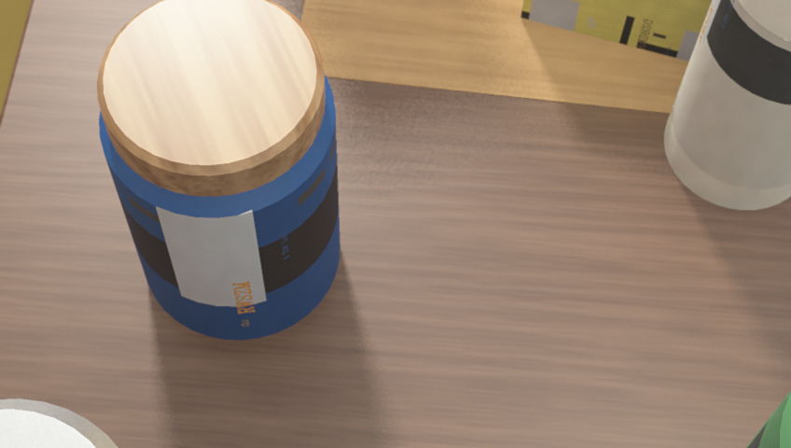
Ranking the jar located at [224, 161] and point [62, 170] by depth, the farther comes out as point [62, 170].
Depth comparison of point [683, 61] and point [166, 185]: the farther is point [683, 61].
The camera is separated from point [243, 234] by 36.4 cm.
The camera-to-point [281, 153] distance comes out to 34.3 cm.
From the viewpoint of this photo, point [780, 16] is 37.2 cm away.
